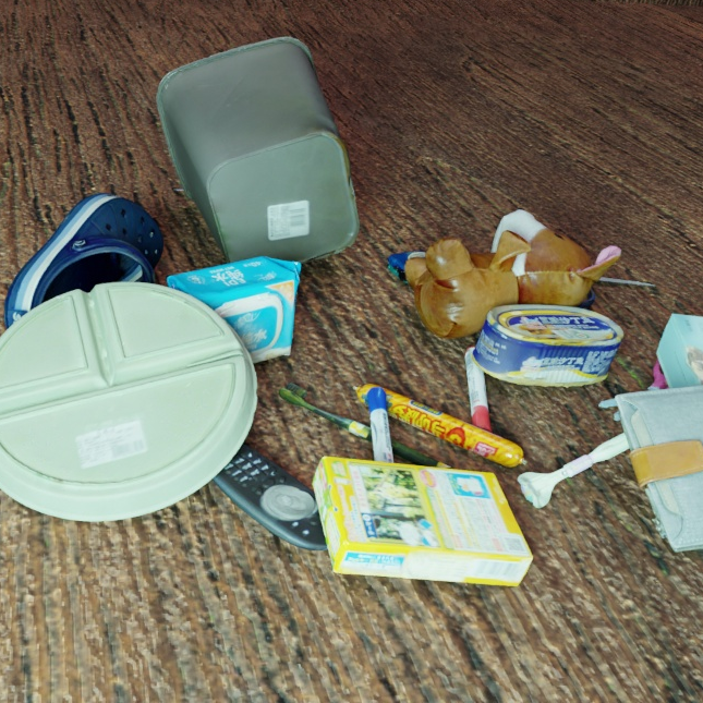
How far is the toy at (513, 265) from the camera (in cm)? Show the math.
Opposite edges: (414, 303), (619, 247)
Physical span ≈ 21.5 cm
Span in the image = √((619 − 414)² + (303 − 247)²) = 213 px
Focal length ≈ 1000 px
Depth = focal length × physical span ÷ span in the image = 1000 × 21.5 ÷ 213 = 100.9 cm
